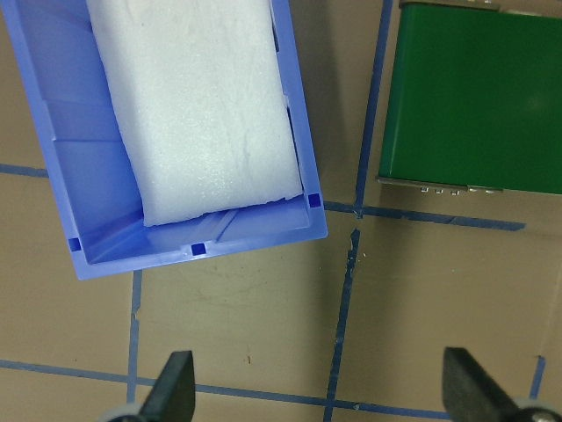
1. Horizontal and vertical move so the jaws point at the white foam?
4.1 inches to the left, 6.6 inches up
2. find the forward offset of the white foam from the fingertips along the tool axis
10.1 inches
